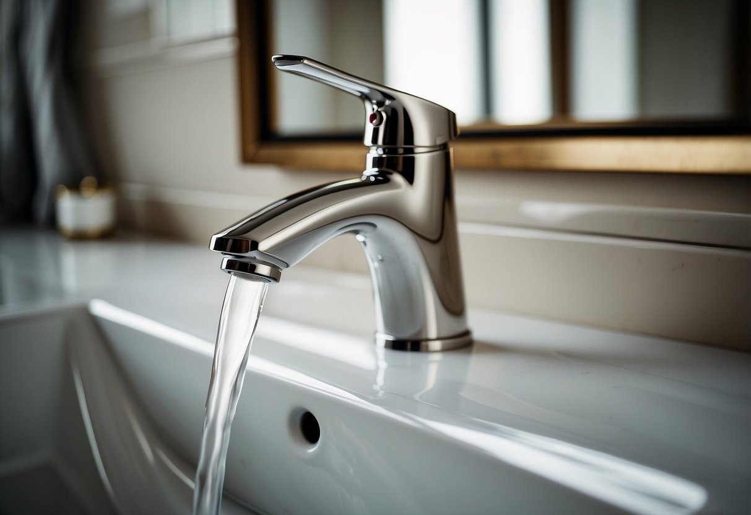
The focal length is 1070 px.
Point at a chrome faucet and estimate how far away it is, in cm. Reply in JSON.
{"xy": [374, 218], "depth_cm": 56.2}
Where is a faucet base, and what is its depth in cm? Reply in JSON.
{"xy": [424, 343], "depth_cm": 60.3}
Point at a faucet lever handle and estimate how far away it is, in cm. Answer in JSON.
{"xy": [382, 108], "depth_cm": 56.2}
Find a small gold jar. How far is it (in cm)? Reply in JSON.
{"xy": [85, 209], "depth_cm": 103.2}
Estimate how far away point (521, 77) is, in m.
0.686
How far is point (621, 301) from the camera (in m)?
0.645
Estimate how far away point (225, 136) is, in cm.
96.0
